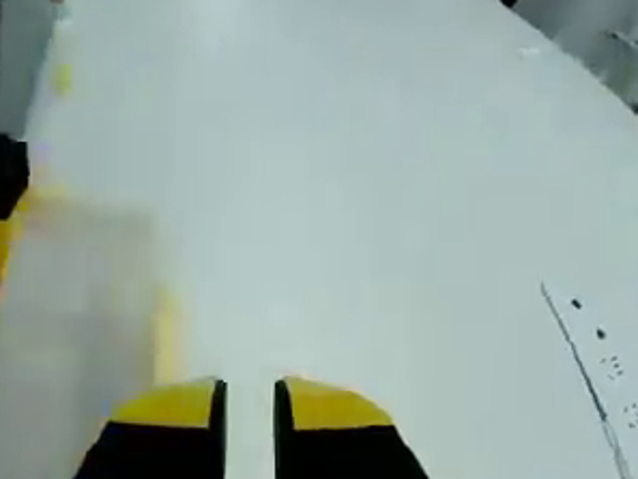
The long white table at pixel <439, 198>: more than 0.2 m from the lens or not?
yep
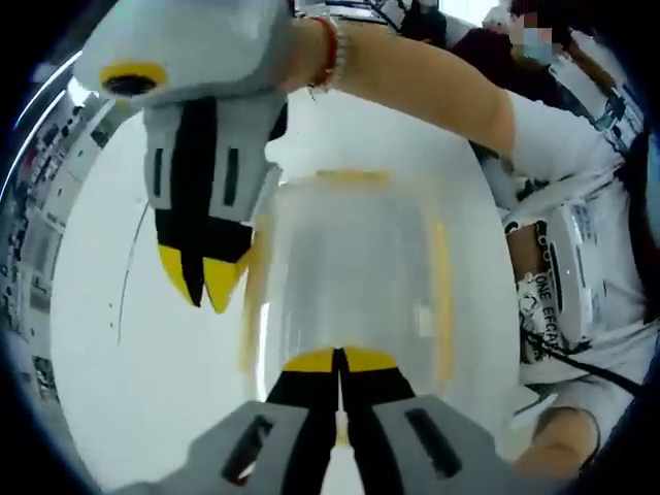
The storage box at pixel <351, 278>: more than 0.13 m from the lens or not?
yep
